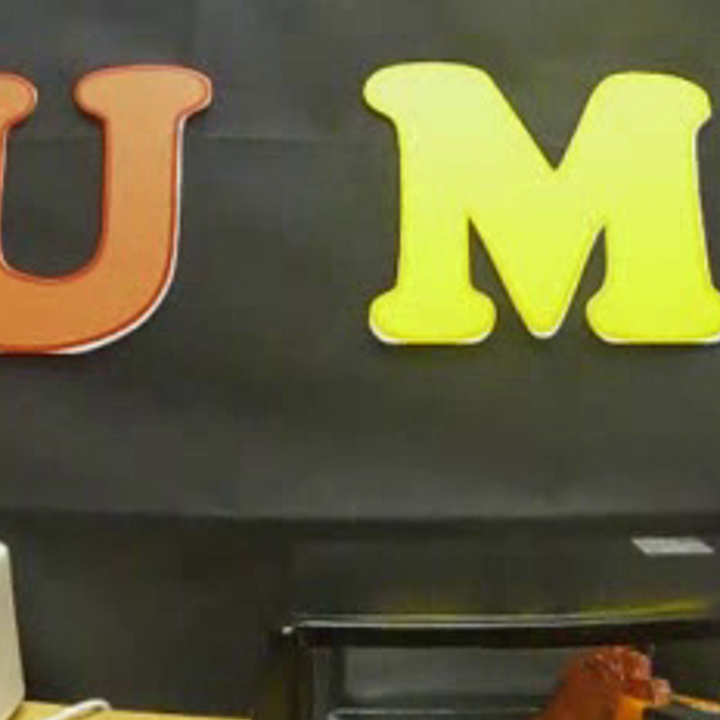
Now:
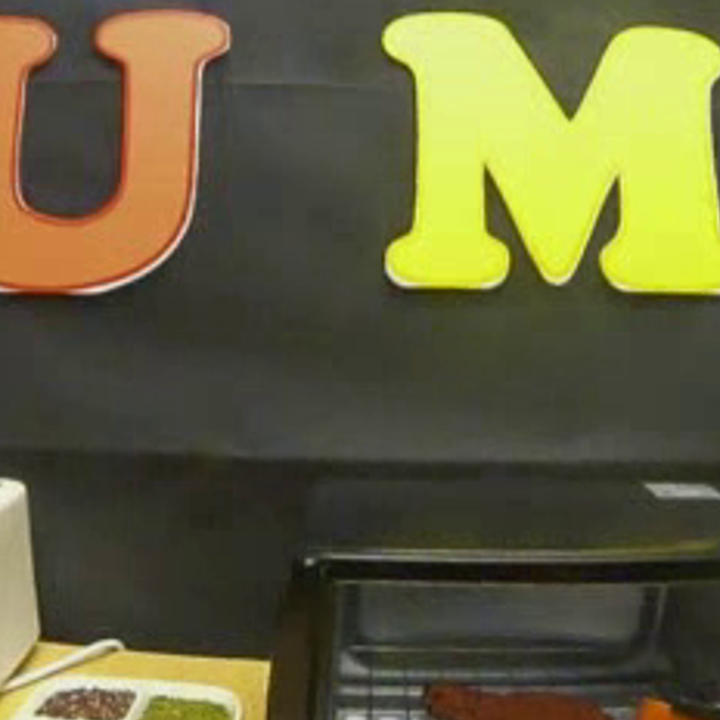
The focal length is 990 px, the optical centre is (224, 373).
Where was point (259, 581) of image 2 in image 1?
[240, 643]
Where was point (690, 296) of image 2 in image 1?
[678, 345]
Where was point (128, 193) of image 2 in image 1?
[110, 251]
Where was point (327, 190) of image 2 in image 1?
[308, 246]
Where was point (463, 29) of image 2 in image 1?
[446, 79]
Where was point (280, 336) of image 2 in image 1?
[263, 394]
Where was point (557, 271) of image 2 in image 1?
[542, 324]
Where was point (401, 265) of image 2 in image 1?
[385, 321]
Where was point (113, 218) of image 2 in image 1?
[95, 277]
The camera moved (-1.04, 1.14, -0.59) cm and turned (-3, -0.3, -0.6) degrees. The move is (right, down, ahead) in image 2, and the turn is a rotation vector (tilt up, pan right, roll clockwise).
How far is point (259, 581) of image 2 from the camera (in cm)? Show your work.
In image 1: (240, 643)
Lens distortion: too large to triangulate
Depth by eye ≈ 85.7 cm
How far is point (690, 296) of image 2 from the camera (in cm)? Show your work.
In image 1: (678, 345)
Lens distortion: too large to triangulate
Depth by eye ≈ 83.2 cm
